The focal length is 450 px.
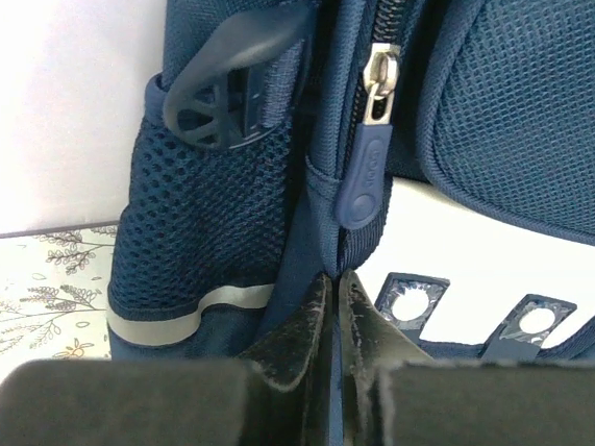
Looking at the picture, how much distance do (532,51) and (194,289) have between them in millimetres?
117

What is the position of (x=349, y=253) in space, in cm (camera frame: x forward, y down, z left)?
(14.0, 1.0, -1.6)

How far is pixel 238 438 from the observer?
0.032 metres

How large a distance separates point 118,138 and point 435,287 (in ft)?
0.508

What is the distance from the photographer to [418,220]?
14.2cm

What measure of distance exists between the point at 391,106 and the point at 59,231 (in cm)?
24.1

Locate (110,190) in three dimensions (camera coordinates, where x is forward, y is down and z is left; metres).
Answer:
(0.257, -0.018, 0.102)

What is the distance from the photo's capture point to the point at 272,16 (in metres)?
0.111

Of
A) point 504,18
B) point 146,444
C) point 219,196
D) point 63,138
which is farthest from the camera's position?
point 63,138

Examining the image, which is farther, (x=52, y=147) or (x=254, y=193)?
(x=52, y=147)

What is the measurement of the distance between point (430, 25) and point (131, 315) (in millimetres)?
118

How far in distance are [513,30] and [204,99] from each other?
3.10 inches

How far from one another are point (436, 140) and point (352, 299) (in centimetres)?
4.9

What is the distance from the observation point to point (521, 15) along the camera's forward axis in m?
0.104

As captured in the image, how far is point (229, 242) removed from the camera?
0.465 ft

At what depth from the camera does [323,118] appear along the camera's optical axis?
4.63 inches

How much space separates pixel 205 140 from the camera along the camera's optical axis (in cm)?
12.3

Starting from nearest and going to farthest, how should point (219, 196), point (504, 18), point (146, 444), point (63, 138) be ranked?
1. point (146, 444)
2. point (504, 18)
3. point (219, 196)
4. point (63, 138)

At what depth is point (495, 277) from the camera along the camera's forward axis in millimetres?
160

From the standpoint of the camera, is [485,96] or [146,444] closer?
[146,444]

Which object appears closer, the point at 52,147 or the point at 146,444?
the point at 146,444

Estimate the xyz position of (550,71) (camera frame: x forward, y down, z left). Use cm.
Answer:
(11.2, -4.0, -6.6)

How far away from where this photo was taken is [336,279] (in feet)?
0.446
